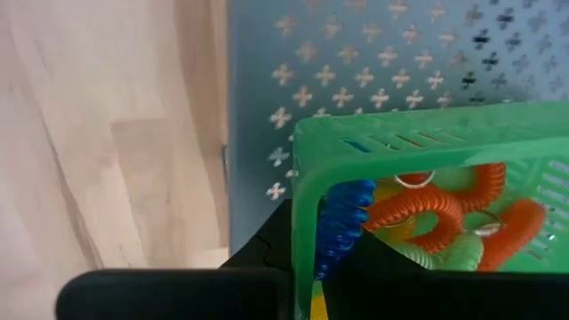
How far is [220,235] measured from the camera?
312 mm

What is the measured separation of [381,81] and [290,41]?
0.037m

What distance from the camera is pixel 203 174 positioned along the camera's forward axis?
27.7 cm

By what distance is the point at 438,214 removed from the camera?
0.134 meters

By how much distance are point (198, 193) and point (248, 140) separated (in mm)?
198

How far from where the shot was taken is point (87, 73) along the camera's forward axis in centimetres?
22.0

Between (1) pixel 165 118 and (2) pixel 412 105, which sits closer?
(2) pixel 412 105

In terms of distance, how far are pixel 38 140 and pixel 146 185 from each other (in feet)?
0.293

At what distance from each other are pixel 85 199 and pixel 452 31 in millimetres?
300

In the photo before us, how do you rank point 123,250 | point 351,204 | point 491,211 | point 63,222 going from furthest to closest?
point 123,250
point 63,222
point 491,211
point 351,204

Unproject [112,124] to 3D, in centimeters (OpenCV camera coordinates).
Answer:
(-14.0, -3.2, 24.0)

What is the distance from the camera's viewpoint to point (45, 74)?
215 millimetres

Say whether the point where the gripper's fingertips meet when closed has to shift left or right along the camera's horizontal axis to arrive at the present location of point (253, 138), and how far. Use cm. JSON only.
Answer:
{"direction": "left", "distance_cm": 2.0}

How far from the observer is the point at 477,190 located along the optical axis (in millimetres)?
137

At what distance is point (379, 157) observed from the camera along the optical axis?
0.061 meters

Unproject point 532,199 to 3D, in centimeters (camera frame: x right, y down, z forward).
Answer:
(12.7, 1.9, 14.4)

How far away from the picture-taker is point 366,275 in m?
0.057

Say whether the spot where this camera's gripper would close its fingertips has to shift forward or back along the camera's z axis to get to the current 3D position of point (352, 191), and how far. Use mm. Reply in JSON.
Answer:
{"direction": "back", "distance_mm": 42}

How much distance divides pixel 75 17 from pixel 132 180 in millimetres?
134

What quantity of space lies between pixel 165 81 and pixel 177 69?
13 millimetres

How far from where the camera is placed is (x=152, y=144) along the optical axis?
0.254 metres

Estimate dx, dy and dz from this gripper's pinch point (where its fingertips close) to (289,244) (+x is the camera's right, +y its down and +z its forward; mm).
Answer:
(-8, 1, -39)

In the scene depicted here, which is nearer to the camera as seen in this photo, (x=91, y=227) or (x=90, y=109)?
(x=90, y=109)

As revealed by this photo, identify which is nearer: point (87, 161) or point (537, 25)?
point (537, 25)

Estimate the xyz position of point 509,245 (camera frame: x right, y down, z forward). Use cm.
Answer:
(11.1, 4.0, 13.8)

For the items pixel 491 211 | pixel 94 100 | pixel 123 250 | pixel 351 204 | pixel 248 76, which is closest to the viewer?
pixel 351 204

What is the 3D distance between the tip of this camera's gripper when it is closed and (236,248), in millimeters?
39
